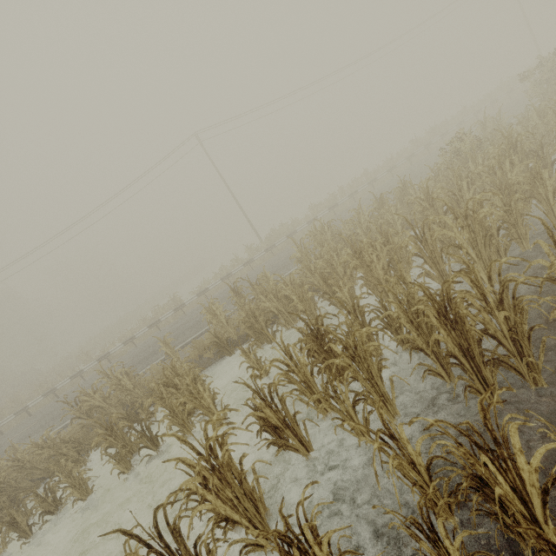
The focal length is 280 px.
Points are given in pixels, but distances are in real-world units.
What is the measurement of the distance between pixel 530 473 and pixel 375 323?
4.83m

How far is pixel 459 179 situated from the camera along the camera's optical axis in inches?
290

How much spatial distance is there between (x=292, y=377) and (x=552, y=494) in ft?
10.2

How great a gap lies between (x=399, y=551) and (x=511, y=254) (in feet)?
19.4

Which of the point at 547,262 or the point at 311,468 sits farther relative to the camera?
the point at 311,468

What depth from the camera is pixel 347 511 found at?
3467 mm

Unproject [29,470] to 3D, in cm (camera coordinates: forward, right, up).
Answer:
(847, -756, -586)

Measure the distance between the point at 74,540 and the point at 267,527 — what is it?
20.5 feet

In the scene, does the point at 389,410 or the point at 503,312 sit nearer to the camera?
the point at 503,312

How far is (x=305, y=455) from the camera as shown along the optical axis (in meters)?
4.20

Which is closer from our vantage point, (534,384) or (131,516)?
(534,384)

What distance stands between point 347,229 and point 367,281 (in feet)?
14.1

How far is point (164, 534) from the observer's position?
5035 mm

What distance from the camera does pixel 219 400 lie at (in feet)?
26.8

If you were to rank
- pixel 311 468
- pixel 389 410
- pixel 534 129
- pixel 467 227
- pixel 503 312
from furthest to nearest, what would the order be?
pixel 534 129 > pixel 467 227 > pixel 311 468 > pixel 389 410 > pixel 503 312

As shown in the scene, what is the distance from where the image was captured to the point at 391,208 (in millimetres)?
9680

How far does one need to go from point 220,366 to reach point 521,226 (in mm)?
9019

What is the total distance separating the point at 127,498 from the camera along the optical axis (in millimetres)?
6840

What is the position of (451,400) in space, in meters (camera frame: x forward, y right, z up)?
(3.90, 2.43, -1.73)

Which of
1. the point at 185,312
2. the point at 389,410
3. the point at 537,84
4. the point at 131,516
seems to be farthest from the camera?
the point at 185,312

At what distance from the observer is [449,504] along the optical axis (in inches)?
104

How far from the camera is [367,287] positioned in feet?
23.2

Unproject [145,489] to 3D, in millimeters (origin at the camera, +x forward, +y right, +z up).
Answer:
(6676, -3181, -5080)
